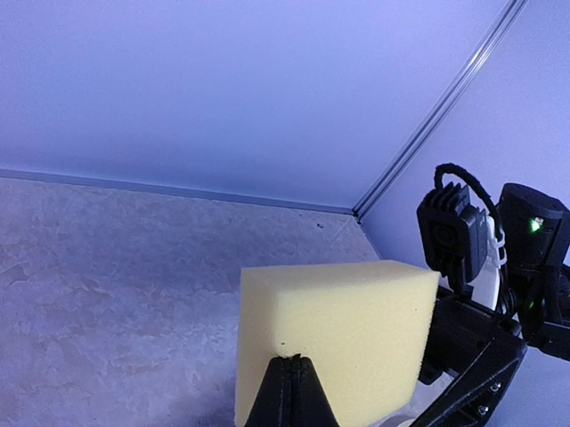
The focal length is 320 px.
The spot at (301, 288) lies at roughly 91 millimetres from the camera.
When the spot at (61, 329) and the spot at (64, 107) are compared by distance to the camera, the closer is the spot at (61, 329).
Seen from the camera, the spot at (552, 134) lies at a depth of 498 millimetres.
A straight line from the spot at (379, 163) to the spot at (64, 107) would be 739 millimetres long.
The spot at (347, 282) and the spot at (379, 163) differ in depth, and the closer of them is the spot at (347, 282).
Seen from the camera, the spot at (61, 50) lies at a depth of 328 millimetres.
A straight line from the spot at (61, 50) to the spot at (301, 288) would be 480 millimetres long.
